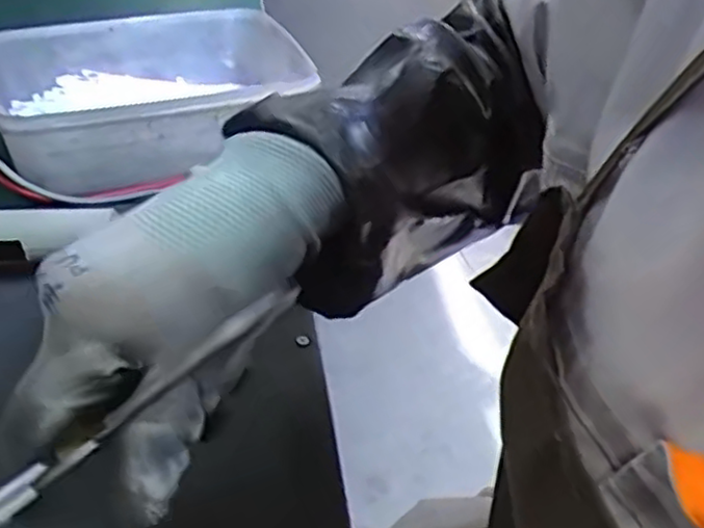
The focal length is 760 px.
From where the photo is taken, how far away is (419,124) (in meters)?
0.325

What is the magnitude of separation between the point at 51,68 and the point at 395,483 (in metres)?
0.879

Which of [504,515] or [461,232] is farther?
[461,232]

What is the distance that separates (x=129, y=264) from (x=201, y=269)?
0.078ft

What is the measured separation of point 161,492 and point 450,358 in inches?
44.01

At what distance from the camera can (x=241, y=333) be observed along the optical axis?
0.252 metres

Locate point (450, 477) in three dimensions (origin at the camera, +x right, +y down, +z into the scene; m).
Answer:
(0.171, 0.371, 1.310)

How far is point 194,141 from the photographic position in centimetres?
53.3

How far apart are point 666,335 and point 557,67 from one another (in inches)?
5.12

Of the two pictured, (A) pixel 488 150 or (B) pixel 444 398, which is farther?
(B) pixel 444 398

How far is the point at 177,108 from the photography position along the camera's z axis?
50.6 cm

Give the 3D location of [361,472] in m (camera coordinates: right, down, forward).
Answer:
(0.015, 0.334, 1.211)

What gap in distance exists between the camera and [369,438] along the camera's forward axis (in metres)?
1.228

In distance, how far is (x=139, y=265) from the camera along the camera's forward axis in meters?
0.255

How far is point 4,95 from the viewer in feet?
1.968

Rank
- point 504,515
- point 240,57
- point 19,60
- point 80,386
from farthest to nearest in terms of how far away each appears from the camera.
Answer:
1. point 240,57
2. point 19,60
3. point 504,515
4. point 80,386

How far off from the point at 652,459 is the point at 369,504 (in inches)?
42.56

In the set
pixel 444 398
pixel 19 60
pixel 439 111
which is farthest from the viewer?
pixel 444 398

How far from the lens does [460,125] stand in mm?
343

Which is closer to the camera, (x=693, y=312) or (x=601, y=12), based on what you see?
(x=693, y=312)

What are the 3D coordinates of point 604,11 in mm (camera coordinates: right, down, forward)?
(84, -84, 256)

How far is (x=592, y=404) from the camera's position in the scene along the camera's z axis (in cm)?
18.2

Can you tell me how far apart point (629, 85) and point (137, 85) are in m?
0.497
